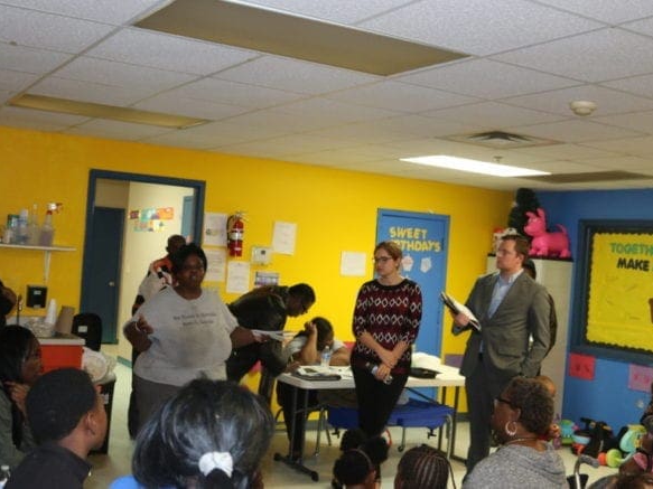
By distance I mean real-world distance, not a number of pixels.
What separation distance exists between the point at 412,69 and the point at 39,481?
102 inches

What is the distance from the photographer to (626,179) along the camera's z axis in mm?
7200

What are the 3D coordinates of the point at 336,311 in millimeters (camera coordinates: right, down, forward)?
(98, 659, 8013)

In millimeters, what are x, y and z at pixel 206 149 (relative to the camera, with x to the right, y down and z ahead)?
(-1042, -827, 7050)

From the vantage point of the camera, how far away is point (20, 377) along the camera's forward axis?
119 inches

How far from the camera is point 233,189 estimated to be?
7.36 metres

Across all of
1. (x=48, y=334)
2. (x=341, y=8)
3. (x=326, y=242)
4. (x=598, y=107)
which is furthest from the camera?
(x=326, y=242)

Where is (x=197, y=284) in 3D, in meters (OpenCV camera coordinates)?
(-0.67, 0.21, 4.23)

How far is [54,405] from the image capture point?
200 centimetres

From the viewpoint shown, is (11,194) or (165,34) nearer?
(165,34)

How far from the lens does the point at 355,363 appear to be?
4.89 metres

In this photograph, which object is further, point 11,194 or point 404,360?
point 11,194

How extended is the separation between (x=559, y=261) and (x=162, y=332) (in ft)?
17.2

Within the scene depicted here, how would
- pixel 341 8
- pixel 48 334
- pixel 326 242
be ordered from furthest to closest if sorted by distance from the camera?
pixel 326 242 → pixel 48 334 → pixel 341 8

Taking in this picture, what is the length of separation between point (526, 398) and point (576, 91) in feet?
5.50

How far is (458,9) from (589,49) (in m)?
0.70

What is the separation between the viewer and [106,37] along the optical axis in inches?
139

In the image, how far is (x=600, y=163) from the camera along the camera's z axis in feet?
21.1

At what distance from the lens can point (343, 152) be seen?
674 centimetres

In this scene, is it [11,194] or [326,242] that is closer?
[11,194]

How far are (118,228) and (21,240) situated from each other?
563 cm

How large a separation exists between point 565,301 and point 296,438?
11.7 ft

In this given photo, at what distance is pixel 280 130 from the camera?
5772 millimetres
